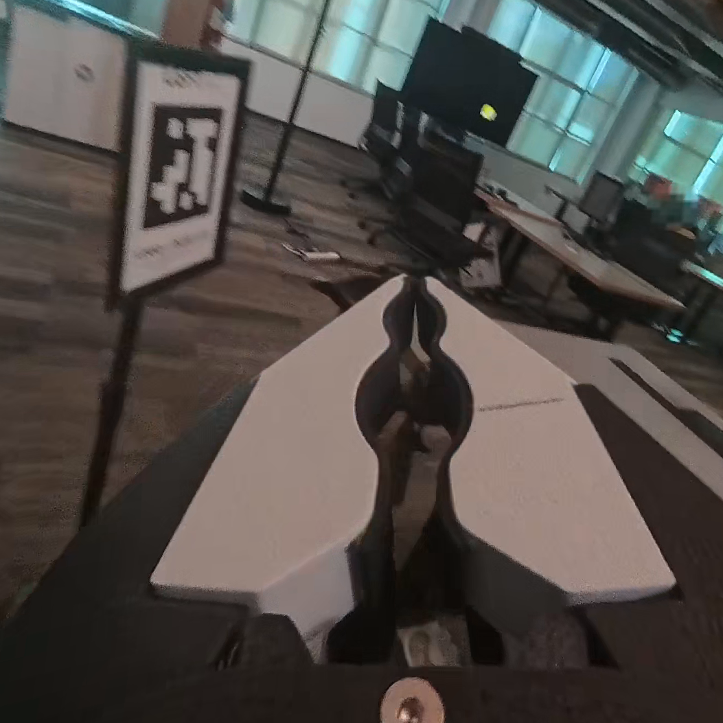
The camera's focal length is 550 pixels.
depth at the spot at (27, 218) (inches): 103.0
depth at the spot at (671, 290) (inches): 136.1
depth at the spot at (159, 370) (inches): 78.1
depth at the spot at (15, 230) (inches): 97.9
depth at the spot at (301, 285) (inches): 119.7
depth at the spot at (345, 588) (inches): 2.9
